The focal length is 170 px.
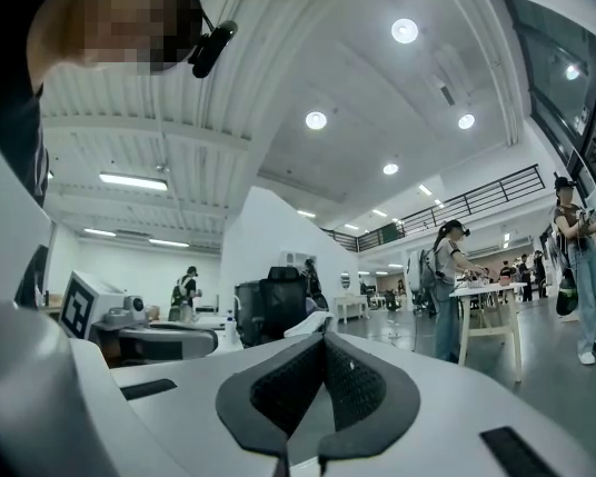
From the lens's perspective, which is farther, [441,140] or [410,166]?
[410,166]

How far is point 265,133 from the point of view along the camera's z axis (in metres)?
1.556

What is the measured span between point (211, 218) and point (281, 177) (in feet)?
12.519

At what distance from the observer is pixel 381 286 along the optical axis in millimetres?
6626

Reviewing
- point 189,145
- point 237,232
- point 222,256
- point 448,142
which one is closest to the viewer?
point 189,145

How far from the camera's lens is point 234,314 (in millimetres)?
2499

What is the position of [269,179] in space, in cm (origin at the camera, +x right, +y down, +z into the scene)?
(-118.9, -242.1, 679.3)

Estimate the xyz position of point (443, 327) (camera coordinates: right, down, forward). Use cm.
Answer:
(131.6, 81.3, 106.8)

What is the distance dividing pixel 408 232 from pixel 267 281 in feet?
19.385

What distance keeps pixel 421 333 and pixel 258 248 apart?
140.04 inches

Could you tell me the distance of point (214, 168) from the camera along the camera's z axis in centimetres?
236.1

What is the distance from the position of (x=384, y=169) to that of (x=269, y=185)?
456.8 centimetres

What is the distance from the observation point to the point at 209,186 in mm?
2756

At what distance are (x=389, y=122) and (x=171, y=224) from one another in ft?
22.426

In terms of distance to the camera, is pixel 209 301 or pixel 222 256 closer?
pixel 222 256

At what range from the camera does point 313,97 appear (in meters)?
3.750

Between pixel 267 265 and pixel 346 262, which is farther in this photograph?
pixel 346 262

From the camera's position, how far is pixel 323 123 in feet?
12.243

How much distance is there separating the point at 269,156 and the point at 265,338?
231.23 inches

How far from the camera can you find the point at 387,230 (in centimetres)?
632.2

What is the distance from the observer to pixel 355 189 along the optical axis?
24.447ft

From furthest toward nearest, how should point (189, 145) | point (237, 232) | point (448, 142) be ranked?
1. point (448, 142)
2. point (237, 232)
3. point (189, 145)

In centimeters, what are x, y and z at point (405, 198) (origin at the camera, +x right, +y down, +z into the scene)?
(501.6, -199.7, 689.9)
